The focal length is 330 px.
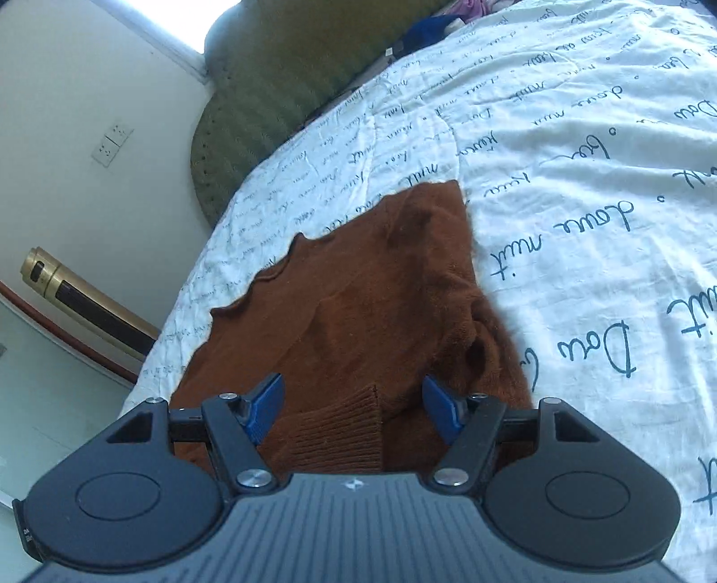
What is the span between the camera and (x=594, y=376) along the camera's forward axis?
0.355 ft

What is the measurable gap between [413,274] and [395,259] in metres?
0.030

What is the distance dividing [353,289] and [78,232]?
1232mm

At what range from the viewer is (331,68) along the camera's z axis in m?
1.026

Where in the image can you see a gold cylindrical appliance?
(85, 296)

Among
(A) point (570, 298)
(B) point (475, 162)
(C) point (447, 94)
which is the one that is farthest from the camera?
(C) point (447, 94)

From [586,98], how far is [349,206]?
0.853ft

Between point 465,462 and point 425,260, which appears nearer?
point 465,462

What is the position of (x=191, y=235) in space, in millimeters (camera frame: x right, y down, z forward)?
(-594, -238, 1105)

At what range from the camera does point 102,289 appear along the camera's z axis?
1.008 metres

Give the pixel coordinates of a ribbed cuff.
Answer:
(335, 430)

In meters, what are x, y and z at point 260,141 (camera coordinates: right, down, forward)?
(-0.327, -0.557, 1.042)

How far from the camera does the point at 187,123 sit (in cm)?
95.3

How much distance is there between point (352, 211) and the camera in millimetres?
335

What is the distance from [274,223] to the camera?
0.490 meters

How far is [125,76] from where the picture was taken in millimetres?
782

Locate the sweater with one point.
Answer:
[359,287]

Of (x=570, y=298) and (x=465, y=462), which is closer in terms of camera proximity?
(x=465, y=462)

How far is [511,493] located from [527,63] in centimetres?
39.7

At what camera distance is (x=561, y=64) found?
22.2cm
